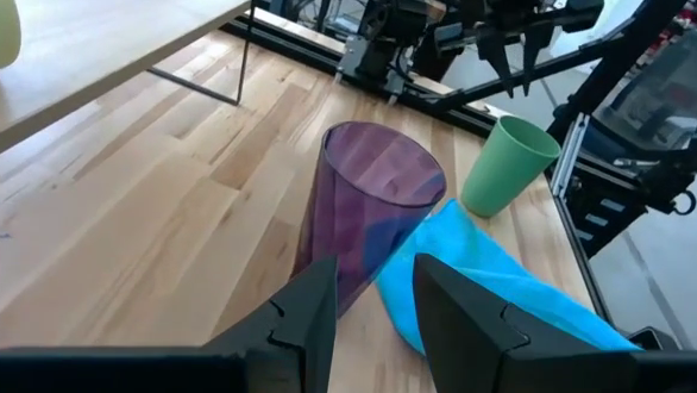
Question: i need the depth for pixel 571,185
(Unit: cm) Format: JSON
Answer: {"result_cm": 76.5}

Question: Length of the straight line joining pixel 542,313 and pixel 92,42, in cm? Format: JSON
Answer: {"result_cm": 45.9}

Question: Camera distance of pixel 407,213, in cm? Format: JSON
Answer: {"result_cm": 24.0}

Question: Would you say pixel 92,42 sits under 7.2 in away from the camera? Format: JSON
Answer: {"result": false}

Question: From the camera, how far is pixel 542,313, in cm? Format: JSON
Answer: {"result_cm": 38.9}

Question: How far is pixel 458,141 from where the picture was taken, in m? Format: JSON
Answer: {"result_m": 0.701}

